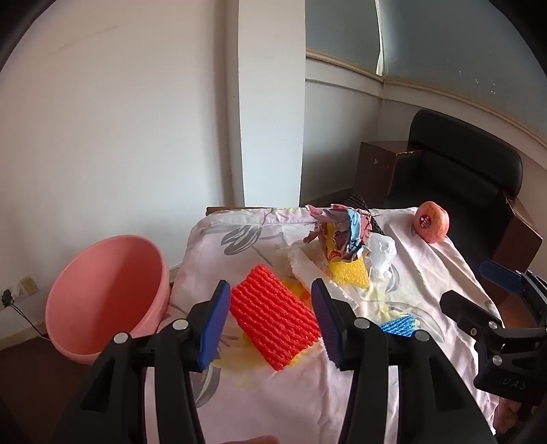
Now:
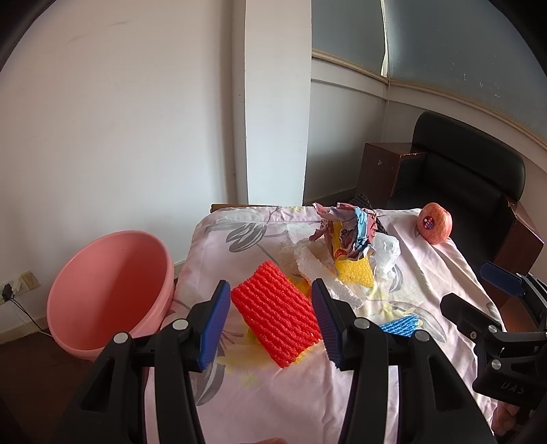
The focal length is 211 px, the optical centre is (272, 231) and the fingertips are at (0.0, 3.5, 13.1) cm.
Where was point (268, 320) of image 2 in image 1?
[261, 323]
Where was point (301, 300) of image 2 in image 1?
[294, 303]
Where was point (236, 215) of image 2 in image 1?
[231, 218]
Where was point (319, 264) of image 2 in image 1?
[313, 266]
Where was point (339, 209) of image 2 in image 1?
[332, 210]
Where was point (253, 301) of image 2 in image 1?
[245, 305]
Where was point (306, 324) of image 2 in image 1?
[300, 327]
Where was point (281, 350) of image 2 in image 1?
[275, 353]
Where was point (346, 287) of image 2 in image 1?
[340, 289]
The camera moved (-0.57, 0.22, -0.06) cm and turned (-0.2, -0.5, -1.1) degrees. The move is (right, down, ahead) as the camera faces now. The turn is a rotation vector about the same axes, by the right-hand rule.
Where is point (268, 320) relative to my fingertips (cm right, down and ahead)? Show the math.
In image 1: (261, 323)
Lens distortion: small
Without the rotation = (261, 323) rotated by (0.2, 0.5, 1.1) degrees = (261, 322)
Parallax in x = 261 - 268 = -7 px, too small to triangulate
Depth by eye ≈ 16.7 cm
Right of the camera ≈ -0.3 cm
Down from the camera ≈ 7.4 cm
From the fingertips = (right, down, depth) - fingertips = (-0.3, 7.4, 16.7) - (0.0, 3.5, 13.1) = (-0.3, 3.9, 3.6) cm
Between the fingers? no
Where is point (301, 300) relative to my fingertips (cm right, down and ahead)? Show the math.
In image 1: (294, 303)
Lens distortion: small
Without the rotation = (294, 303) rotated by (0.2, 0.5, 1.1) degrees = (294, 303)
Parallax in x = 294 - 301 = -7 px, too small to triangulate
Depth by eye ≈ 18.2 cm
Right of the camera ≈ 2.6 cm
Down from the camera ≈ 6.2 cm
From the fingertips = (right, down, depth) - fingertips = (2.6, 6.2, 18.2) - (0.0, 3.5, 13.1) = (2.6, 2.7, 5.1) cm
Between the fingers? no
